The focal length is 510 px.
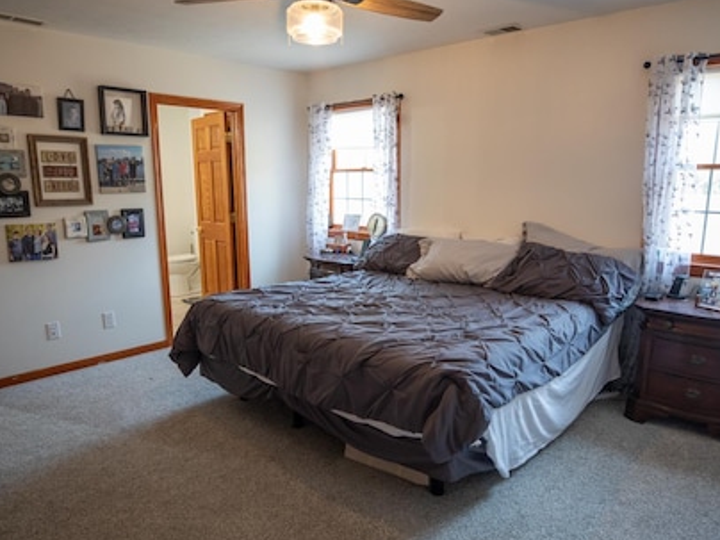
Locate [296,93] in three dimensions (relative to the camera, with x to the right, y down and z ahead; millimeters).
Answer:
(-635, -1757, 5130)

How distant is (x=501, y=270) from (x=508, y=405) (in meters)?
1.39

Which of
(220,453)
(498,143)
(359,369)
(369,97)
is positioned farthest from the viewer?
(369,97)

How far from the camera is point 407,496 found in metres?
2.26

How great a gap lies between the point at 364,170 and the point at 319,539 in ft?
11.8

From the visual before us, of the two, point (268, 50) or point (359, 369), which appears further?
point (268, 50)

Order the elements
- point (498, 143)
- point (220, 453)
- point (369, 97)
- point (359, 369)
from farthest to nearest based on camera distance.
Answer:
point (369, 97)
point (498, 143)
point (220, 453)
point (359, 369)

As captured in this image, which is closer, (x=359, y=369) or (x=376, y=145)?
(x=359, y=369)

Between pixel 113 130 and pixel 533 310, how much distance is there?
3.32m

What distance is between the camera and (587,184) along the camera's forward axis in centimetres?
355

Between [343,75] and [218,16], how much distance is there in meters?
1.75

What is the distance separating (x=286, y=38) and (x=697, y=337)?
11.0ft

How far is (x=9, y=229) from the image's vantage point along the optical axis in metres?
3.51

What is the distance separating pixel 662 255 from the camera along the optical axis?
321 cm

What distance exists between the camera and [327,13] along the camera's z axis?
7.33 ft

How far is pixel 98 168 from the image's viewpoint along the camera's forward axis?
3889 mm

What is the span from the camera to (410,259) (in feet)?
13.0

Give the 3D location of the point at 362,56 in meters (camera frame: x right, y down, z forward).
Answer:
(0.02, -1.84, 4.44)

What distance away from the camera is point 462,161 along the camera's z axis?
13.7 ft

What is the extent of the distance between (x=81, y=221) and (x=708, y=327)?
4198 millimetres

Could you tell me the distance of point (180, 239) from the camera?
22.2 ft

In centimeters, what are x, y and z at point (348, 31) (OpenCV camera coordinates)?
(-8, -168, 365)
